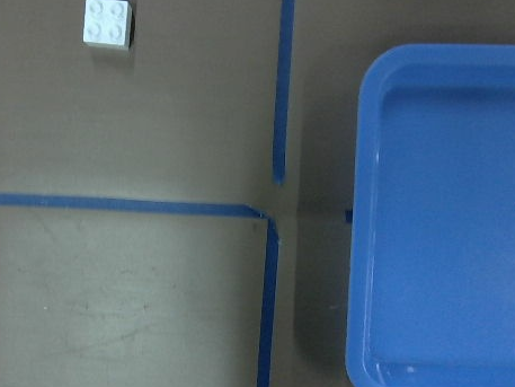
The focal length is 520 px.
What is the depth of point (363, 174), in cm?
37.6
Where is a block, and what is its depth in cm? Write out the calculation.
Position in the image: (106, 25)
Endpoints: (85, 22), (130, 25)
Span in the image = sqrt((130 - 85)^2 + (25 - 22)^2) = 45 px
True span ≈ 3.4 cm
Distance = focal length * true span / span in the image = 520 * 3.4 / 45 = 39.3 cm
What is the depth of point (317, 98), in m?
0.407
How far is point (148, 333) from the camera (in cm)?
43.8
